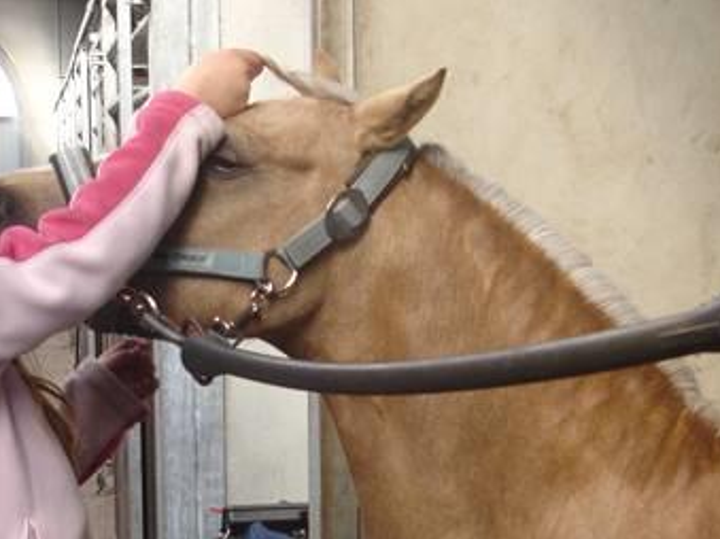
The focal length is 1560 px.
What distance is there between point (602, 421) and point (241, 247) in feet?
1.62

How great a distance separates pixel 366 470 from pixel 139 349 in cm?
46

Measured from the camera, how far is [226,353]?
189 cm

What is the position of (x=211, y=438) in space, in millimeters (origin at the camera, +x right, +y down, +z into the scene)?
(-449, 511, 4703)

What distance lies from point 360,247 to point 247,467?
9.85 ft

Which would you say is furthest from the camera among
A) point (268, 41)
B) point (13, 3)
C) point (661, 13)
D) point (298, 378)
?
point (13, 3)

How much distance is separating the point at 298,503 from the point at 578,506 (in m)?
2.95

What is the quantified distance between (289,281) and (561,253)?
13.4 inches

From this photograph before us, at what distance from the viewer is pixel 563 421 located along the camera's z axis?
1943 millimetres

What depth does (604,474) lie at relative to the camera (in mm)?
1922

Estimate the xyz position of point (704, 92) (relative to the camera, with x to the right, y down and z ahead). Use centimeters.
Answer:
(58, -30, 271)

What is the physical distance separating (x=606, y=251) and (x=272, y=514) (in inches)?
88.0

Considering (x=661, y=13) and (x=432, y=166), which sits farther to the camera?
(x=661, y=13)

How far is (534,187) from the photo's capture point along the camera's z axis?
267cm

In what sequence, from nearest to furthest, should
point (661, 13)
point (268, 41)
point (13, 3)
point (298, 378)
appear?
point (298, 378) → point (661, 13) → point (268, 41) → point (13, 3)

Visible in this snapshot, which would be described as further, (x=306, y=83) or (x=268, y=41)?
(x=268, y=41)

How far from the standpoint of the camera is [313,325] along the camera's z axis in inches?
79.2

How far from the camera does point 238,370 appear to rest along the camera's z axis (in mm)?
1882

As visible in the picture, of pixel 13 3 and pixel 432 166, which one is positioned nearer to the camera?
pixel 432 166

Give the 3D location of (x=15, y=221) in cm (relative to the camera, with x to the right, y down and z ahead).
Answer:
(-46, -7, 209)

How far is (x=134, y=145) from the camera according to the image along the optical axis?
6.09 ft

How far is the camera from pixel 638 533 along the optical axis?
6.21 ft

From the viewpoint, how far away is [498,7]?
8.70 ft
